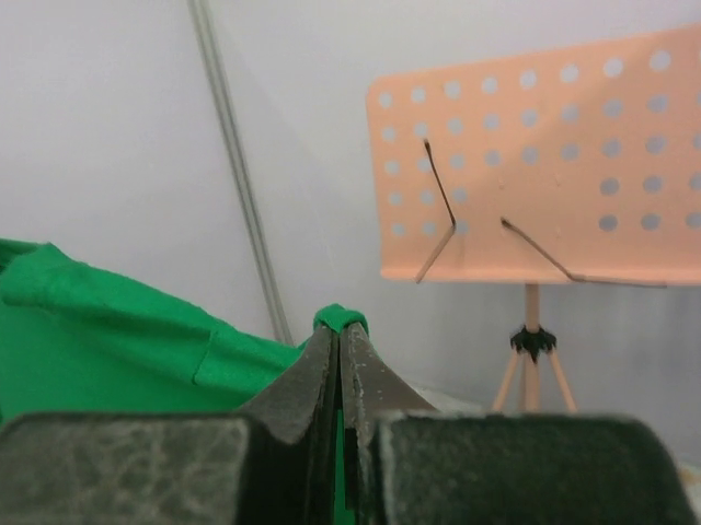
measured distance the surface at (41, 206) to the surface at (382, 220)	24.2 inches.
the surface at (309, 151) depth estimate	39.9 inches.
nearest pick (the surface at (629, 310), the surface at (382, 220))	The surface at (382, 220).
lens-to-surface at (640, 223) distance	21.1 inches.
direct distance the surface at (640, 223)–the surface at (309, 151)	26.0 inches.
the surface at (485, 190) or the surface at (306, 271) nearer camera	The surface at (485, 190).
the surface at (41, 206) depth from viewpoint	32.4 inches.
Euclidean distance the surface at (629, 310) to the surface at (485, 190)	14.7 inches.
